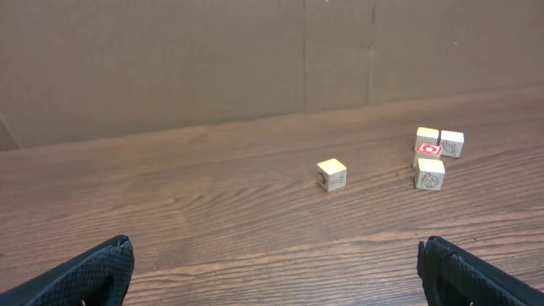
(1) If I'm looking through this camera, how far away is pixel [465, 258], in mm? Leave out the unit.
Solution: 72
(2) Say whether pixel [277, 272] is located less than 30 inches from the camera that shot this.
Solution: yes
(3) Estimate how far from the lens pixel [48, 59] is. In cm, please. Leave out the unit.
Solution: 53.1
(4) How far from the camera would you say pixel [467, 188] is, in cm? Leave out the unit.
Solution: 36.4
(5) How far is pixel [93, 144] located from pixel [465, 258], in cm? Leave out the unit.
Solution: 65.9
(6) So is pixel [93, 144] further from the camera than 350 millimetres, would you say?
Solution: yes
